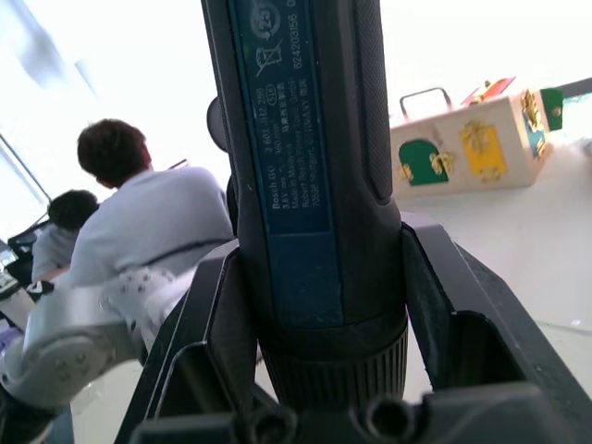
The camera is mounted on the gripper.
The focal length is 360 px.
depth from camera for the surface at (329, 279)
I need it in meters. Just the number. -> 0.075
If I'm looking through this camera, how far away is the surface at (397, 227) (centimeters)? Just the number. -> 7.8
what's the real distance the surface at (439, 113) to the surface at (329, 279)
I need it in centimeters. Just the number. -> 51.1
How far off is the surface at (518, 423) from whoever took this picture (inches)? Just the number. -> 1.6
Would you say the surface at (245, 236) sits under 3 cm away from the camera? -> No.
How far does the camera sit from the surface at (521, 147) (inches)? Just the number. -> 18.7
